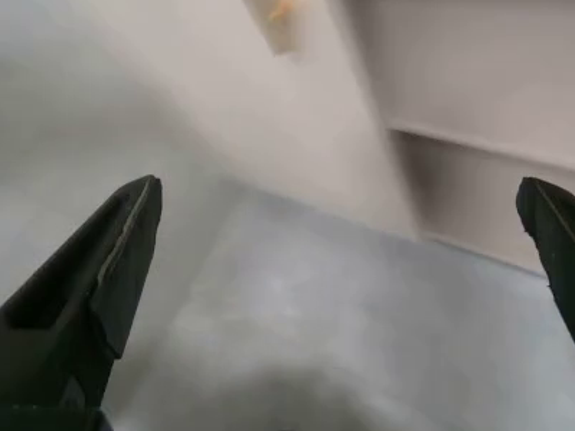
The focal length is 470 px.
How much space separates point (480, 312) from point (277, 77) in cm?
52.5

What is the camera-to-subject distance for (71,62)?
62.2 centimetres

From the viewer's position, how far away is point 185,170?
85.9 cm

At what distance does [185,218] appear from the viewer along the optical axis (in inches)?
35.70

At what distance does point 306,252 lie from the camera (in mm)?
914

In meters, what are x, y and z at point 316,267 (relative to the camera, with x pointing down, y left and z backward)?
(0.097, -0.056, -0.894)

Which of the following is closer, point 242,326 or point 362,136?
point 362,136

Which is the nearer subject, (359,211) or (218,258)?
(359,211)

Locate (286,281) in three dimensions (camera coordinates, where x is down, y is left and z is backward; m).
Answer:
(0.126, 0.001, -0.909)

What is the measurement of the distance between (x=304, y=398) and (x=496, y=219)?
43.2cm

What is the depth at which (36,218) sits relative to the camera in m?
0.684

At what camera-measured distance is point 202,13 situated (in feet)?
1.277

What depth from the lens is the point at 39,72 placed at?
1.960ft

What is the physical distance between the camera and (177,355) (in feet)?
3.124

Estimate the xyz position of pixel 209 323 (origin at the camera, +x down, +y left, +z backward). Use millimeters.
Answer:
(213, 152, -947)

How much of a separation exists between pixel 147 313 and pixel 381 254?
46.3 centimetres

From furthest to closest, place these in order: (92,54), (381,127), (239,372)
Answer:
(239,372)
(92,54)
(381,127)

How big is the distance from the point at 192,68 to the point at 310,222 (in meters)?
0.489

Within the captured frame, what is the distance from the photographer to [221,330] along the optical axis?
930 mm

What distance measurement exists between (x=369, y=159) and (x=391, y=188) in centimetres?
6.7

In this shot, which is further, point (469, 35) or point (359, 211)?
point (359, 211)

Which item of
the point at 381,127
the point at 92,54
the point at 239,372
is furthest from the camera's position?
the point at 239,372

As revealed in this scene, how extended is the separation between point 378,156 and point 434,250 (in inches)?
14.52
